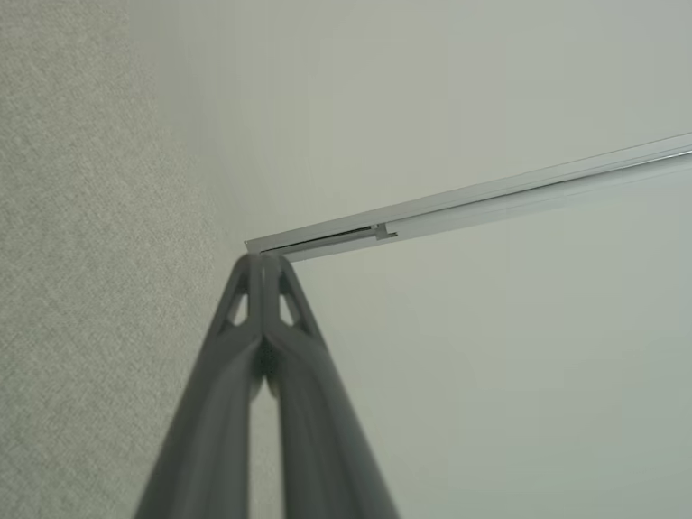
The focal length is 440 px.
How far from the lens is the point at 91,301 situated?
195mm

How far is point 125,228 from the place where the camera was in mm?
234

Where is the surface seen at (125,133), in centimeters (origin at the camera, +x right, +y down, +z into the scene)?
(-13.9, -8.0, 25.8)

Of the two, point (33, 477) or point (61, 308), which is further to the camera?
point (61, 308)

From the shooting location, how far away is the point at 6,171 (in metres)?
0.161

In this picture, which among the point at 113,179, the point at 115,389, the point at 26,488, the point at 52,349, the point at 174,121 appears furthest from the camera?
the point at 174,121

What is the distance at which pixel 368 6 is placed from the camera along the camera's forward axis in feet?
1.647

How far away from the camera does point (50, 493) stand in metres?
0.155

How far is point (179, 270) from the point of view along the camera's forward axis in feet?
0.935

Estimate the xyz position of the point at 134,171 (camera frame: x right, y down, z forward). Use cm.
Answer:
(-13.2, -5.6, 25.8)

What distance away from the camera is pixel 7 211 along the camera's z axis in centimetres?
15.8

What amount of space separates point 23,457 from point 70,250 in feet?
0.291

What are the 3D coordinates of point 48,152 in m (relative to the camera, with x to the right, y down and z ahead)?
(-0.140, -0.050, 0.186)

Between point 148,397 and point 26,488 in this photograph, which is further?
point 148,397

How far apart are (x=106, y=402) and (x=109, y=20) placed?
0.250 m

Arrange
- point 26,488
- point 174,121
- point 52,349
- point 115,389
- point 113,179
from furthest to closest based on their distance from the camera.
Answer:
point 174,121 > point 113,179 > point 115,389 > point 52,349 > point 26,488

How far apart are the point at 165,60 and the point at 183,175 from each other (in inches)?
4.39

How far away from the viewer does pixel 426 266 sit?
68.6cm

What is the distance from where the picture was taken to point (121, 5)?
296mm

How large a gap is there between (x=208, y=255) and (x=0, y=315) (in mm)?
192

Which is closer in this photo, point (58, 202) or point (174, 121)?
point (58, 202)

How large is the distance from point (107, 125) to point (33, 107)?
57mm

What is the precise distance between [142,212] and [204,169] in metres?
0.134
